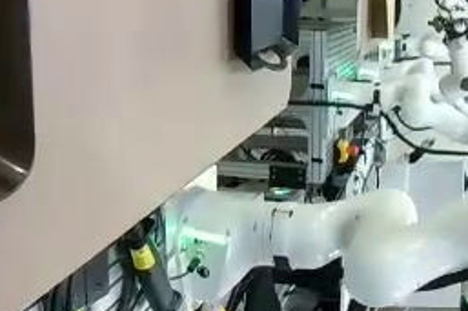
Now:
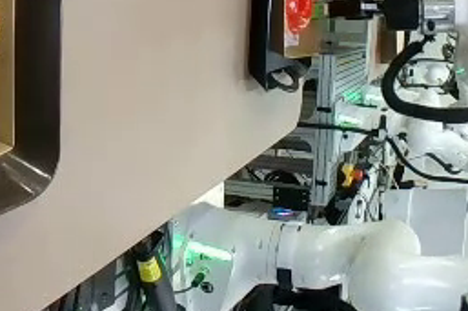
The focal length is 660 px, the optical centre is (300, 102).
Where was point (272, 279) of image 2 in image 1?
[269, 261]
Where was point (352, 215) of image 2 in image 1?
[350, 191]
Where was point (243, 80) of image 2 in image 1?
[228, 62]
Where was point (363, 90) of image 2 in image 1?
[356, 65]
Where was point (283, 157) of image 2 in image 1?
[278, 135]
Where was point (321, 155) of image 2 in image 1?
[316, 132]
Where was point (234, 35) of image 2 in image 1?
[216, 16]
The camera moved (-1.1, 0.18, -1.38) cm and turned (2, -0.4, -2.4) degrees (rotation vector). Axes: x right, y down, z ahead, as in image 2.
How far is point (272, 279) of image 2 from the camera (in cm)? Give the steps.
Same point in image 1: (269, 261)
Lens distortion: small
Corrected for the turn = (269, 261) rotated by (-2, 0.4, 2.4) degrees = (266, 284)
Disparity in x = 266 − 272 = -6 px, too small to triangulate
Estimated depth ≈ 109.5 cm
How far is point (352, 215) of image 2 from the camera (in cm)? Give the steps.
Same point in image 1: (350, 191)
Lens distortion: small
Corrected for the turn = (350, 191) rotated by (-2, 0.4, 2.4) degrees = (351, 217)
Disparity in y = 217 − 215 = 2 px, too small to triangulate
Estimated depth ≈ 303.2 cm
